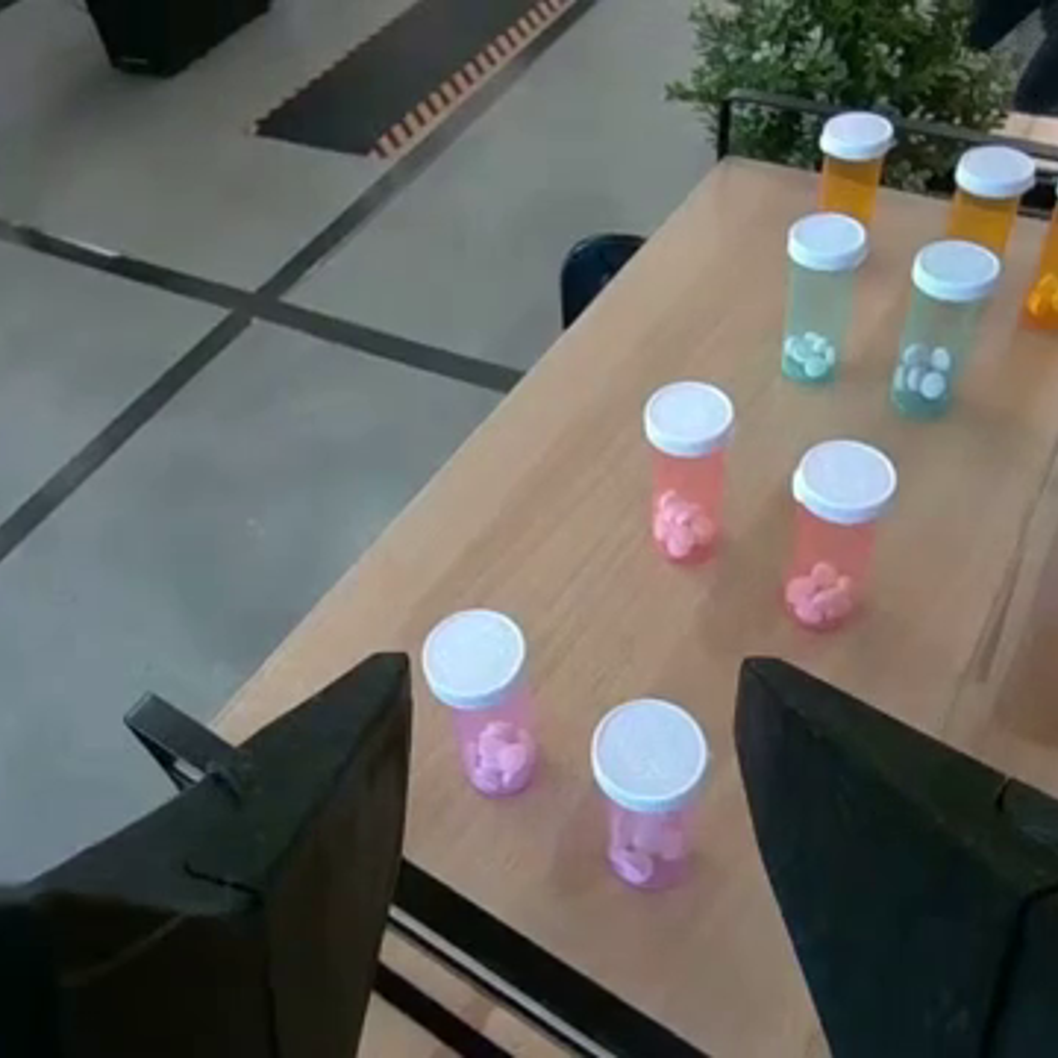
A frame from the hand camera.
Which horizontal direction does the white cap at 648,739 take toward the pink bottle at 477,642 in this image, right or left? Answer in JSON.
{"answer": "left"}
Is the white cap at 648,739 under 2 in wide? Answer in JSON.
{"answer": true}
